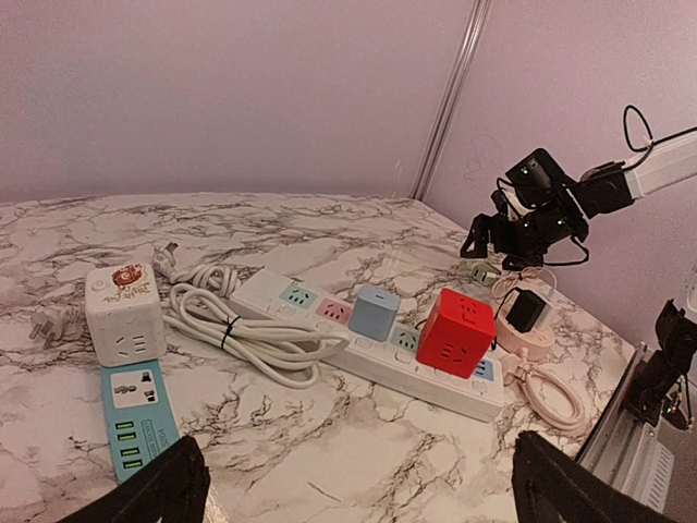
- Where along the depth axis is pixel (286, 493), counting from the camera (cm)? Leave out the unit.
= 22.6
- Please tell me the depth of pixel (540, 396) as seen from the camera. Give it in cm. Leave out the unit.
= 39.5
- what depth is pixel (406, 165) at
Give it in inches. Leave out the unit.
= 38.8
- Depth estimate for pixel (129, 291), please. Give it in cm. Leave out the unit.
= 22.9
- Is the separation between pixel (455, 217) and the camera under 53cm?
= no
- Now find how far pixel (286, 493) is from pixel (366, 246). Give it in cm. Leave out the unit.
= 46.6
